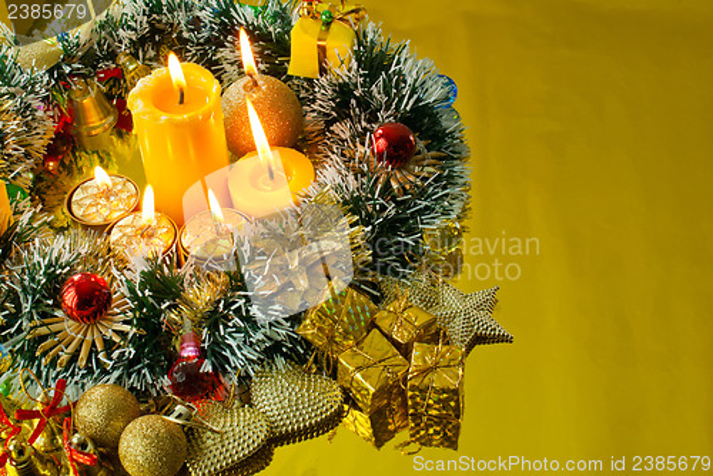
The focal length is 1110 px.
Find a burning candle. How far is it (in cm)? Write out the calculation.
Position in the image: (178, 130)
Opposite edges: (177, 59), (177, 223)
Apparent size = 223 - 59 = 164 px
True size ≈ 8.5 cm
Depth = focal length * true size / apparent size = 1110 * 8.5 / 164 = 57.5 cm
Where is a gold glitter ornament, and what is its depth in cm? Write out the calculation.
Position in the image: (297, 404)
Opposite edges: (253, 391), (342, 415)
Apparent size = sqrt((342 - 253)^2 + (415 - 391)^2) = 92 px
True size ≈ 4.4 cm
Depth = focal length * true size / apparent size = 1110 * 4.4 / 92 = 53.1 cm
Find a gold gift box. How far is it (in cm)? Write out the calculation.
Position in the image: (435, 395)
Opposite edges: (435, 445), (437, 345)
Apparent size = sqrt((437 - 435)^2 + (445 - 345)^2) = 100 px
True size ≈ 4.8 cm
Depth = focal length * true size / apparent size = 1110 * 4.8 / 100 = 53.3 cm
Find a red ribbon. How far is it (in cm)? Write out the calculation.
Position in the image: (44, 411)
Opposite edges: (27, 442), (66, 381)
Apparent size = sqrt((66 - 27)^2 + (442 - 381)^2) = 72 px
True size ≈ 3.2 cm
Depth = focal length * true size / apparent size = 1110 * 3.2 / 72 = 49.3 cm
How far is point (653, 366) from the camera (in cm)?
70.3
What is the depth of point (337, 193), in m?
0.54
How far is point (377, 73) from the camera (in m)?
0.61
